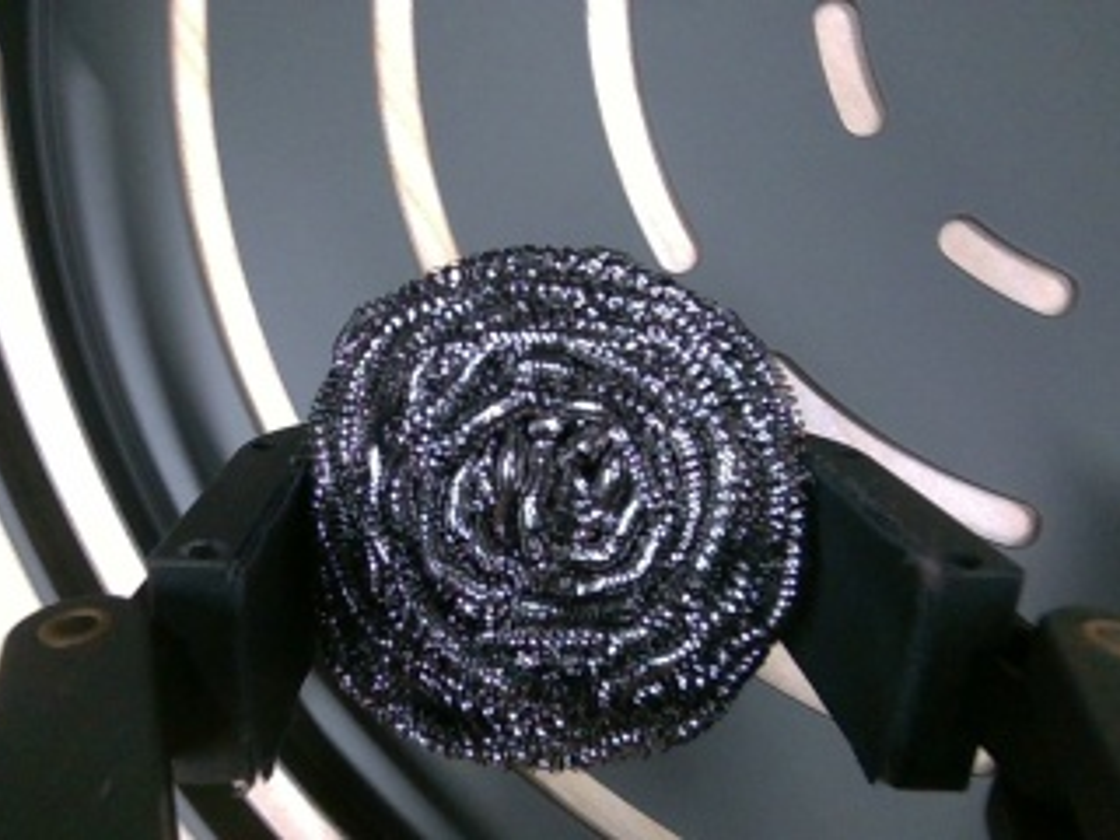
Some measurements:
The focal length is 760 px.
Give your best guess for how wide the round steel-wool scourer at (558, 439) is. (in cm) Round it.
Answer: 5 centimeters
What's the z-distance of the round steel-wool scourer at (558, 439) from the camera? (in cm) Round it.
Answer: 7 centimeters
